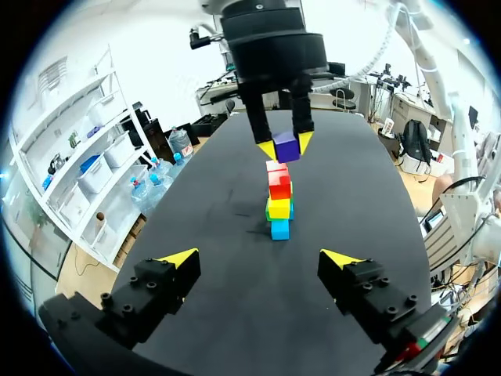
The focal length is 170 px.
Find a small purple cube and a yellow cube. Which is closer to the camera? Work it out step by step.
Small purple cube: pixel (286, 141), depth ≈ 19.7 cm
Yellow cube: pixel (279, 207), depth ≈ 24.1 cm
Depths: 19.7 < 24.1
Closer: small purple cube
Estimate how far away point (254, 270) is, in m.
0.26
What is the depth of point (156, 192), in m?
1.08
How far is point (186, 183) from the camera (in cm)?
45.2
